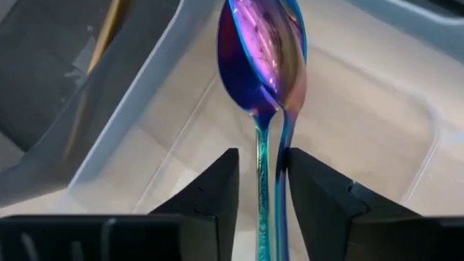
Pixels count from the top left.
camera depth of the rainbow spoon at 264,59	0.10 m
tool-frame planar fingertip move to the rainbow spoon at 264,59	0.00 m left / 0.04 m up
